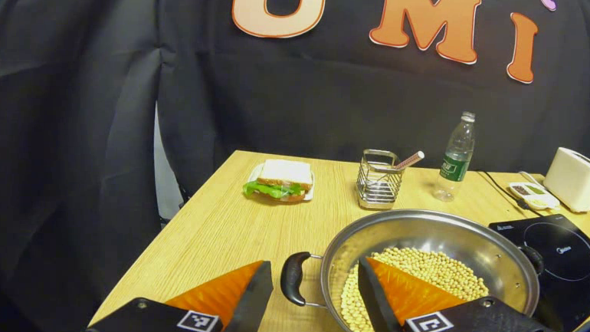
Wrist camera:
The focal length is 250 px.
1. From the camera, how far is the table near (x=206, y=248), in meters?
Depth: 0.33 m.
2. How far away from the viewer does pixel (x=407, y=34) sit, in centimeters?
Approximately 55 cm.
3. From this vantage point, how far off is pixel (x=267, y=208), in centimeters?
Approximately 44 cm.
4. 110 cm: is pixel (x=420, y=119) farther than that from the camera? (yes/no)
no
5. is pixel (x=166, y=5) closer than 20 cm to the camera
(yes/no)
no
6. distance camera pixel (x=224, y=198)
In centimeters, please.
Depth: 46 cm.
